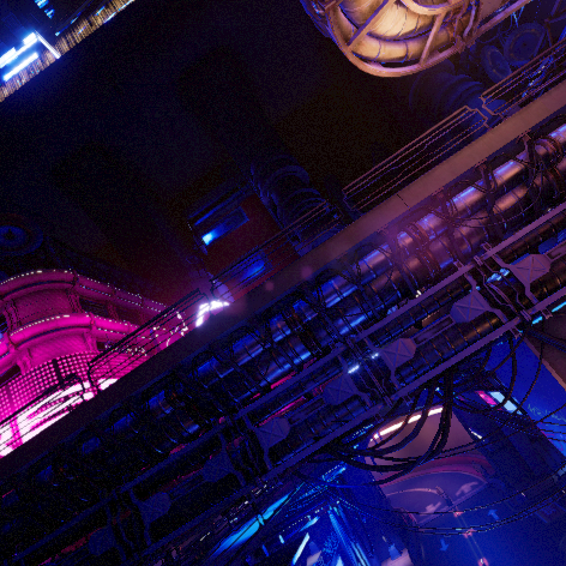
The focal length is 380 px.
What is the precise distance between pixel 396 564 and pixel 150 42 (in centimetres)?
7156

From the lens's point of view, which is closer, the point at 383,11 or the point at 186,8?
the point at 383,11

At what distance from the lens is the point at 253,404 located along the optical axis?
43.9ft

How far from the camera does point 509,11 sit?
48.7ft

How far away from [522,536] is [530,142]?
32.8 meters

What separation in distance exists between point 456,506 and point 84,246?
76673 mm

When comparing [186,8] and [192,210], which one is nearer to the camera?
[186,8]

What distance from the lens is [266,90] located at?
2720 inches

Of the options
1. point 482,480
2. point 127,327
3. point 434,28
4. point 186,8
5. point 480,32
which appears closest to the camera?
point 434,28

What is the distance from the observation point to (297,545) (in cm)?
966

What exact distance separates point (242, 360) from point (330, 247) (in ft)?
16.0

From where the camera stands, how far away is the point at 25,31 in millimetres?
73865

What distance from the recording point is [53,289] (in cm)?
3313

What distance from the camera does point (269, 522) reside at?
13617 mm

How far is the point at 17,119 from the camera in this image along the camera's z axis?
189 ft

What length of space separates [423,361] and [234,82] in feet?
193

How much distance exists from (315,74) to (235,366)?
7285 cm

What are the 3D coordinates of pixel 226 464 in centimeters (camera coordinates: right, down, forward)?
(-194, 620, 1317)

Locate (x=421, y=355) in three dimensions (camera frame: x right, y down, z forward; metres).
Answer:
(4.64, 2.42, 12.83)

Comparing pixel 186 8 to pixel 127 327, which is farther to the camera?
pixel 186 8

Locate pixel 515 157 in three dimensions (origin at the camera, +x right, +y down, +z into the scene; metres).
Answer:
(7.28, -3.94, 11.96)

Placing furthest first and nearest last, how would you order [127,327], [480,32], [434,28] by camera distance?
[127,327] > [480,32] > [434,28]

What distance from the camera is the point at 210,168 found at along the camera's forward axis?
257 ft
